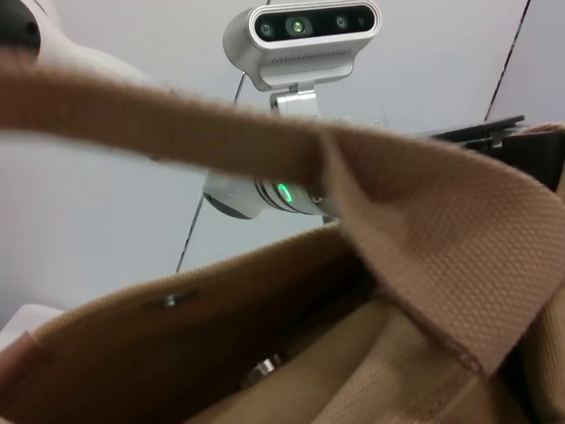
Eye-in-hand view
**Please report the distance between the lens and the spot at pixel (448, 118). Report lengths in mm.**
880 millimeters.

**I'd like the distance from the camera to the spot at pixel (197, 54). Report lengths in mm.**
The depth is 783 millimeters.

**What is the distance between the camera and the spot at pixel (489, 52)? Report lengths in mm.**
Looks like 864 millimeters.

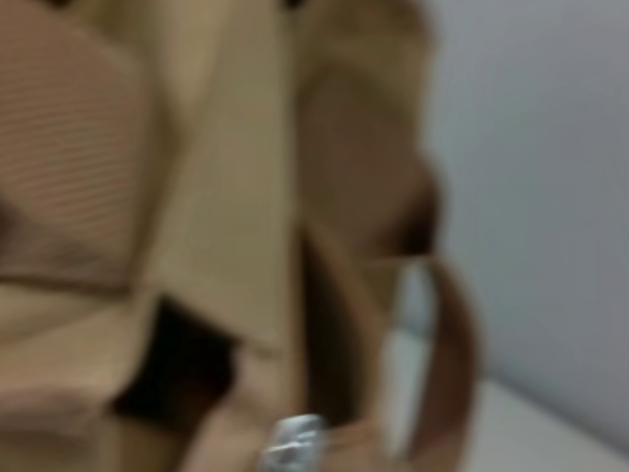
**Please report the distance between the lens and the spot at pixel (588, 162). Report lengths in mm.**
635 millimeters.

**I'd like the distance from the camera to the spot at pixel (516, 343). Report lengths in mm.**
The depth is 726 millimeters.

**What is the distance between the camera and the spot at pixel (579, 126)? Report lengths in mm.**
Looks like 632 millimeters.

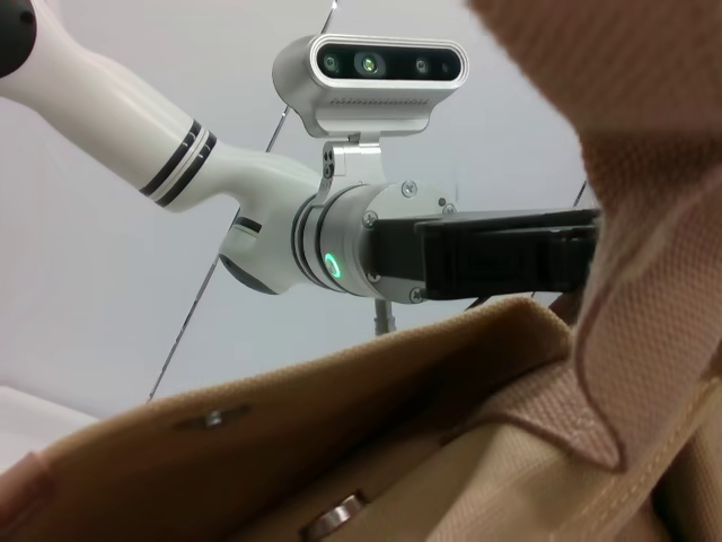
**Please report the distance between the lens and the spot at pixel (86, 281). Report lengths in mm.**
762 millimeters.

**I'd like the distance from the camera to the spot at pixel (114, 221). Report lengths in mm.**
The depth is 763 millimeters.

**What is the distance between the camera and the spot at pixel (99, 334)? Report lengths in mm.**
Looks like 774 millimeters.

